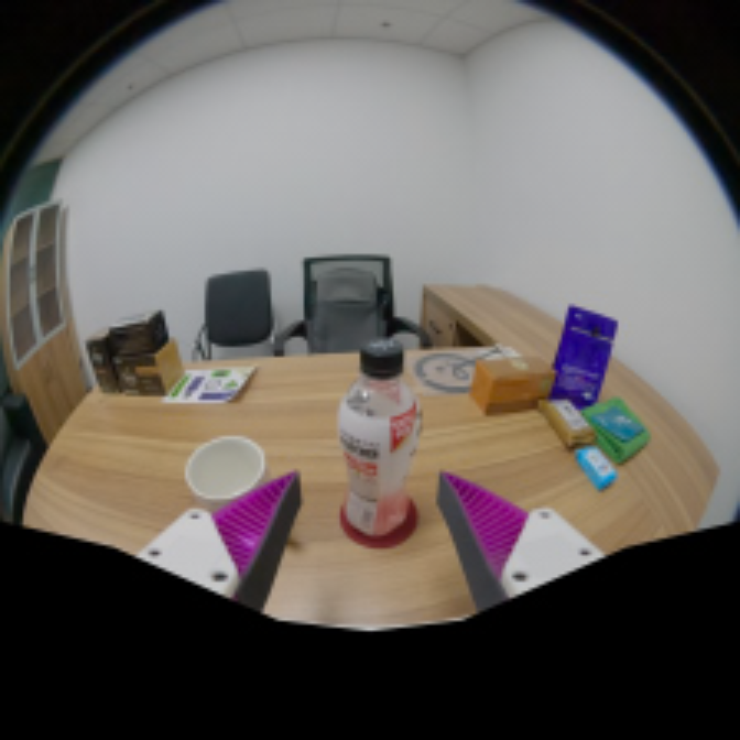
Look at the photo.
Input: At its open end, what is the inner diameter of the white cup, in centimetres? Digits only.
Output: 8.2
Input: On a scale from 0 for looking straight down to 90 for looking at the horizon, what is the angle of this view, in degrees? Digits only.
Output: 62
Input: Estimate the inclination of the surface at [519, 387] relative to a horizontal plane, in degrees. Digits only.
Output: 87
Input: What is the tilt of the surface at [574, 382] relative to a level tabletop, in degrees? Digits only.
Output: 74
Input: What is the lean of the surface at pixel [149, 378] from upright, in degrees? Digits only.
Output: 1
